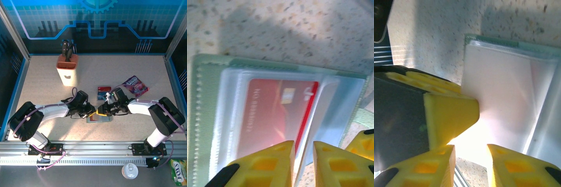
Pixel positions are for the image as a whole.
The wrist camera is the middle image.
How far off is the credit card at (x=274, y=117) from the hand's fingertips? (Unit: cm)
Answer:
about 2.9 cm
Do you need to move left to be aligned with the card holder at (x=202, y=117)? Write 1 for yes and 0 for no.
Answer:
1
